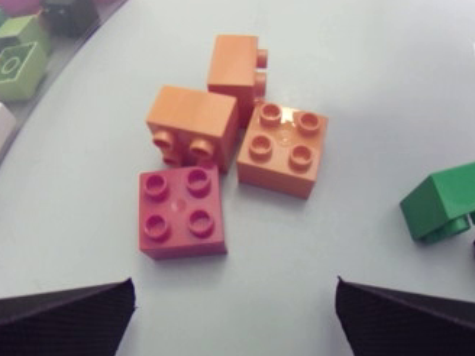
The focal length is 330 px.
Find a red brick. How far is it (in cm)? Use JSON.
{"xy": [181, 210], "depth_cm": 12.0}
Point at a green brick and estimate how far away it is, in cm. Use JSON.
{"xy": [449, 204], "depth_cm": 10.2}
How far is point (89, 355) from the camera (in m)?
0.072
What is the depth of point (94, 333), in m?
0.077
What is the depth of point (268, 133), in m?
0.130
